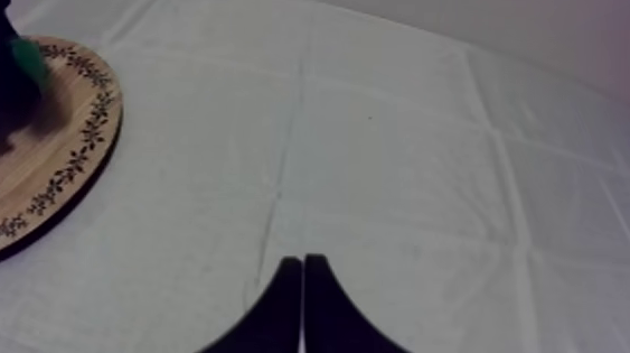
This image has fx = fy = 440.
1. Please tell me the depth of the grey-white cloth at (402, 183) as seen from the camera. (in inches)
15.1 inches.
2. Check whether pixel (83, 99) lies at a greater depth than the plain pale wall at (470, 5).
No.
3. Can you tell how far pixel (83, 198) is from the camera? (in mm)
299 millimetres.
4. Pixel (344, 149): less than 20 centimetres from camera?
No.
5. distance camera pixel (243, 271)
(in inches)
11.4 inches.
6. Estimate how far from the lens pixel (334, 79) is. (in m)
0.470 metres.
